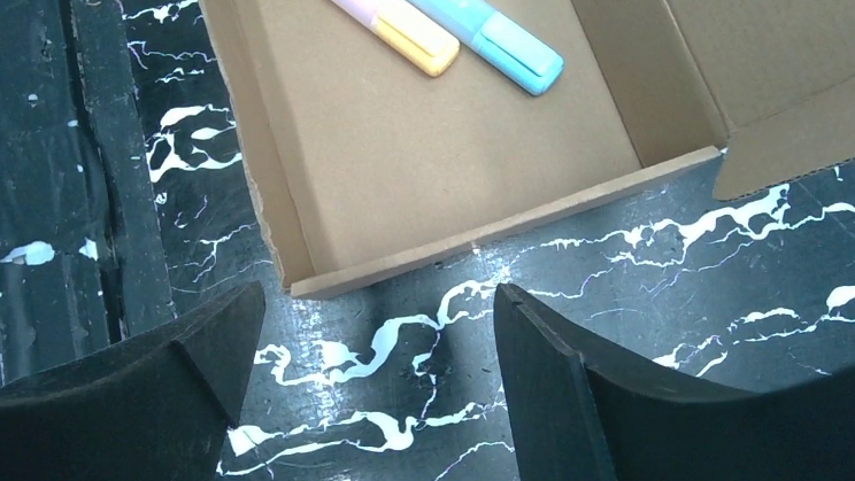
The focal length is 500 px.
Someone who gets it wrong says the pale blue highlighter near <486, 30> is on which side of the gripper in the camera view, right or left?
Left.
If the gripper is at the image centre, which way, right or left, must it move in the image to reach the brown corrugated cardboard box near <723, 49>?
Right.
